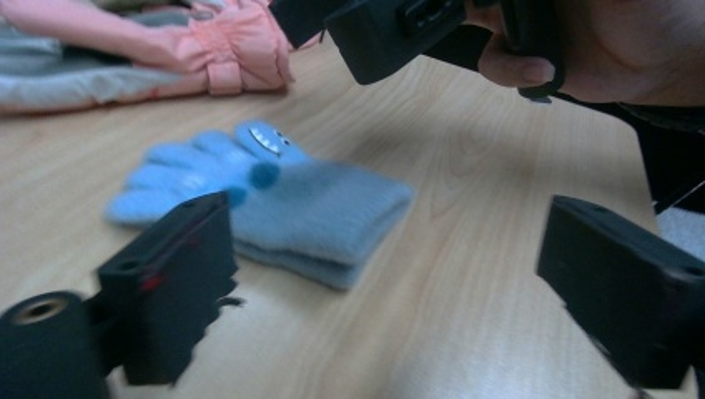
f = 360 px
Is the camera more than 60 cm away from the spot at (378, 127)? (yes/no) No
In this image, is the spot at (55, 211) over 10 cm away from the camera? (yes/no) Yes
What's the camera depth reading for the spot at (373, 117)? 27.5 cm
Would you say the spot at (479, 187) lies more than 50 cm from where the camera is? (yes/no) No
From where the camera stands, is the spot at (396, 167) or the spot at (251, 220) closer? The spot at (251, 220)
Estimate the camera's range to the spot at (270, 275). 15.9 cm
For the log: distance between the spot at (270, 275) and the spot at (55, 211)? 10.7 cm
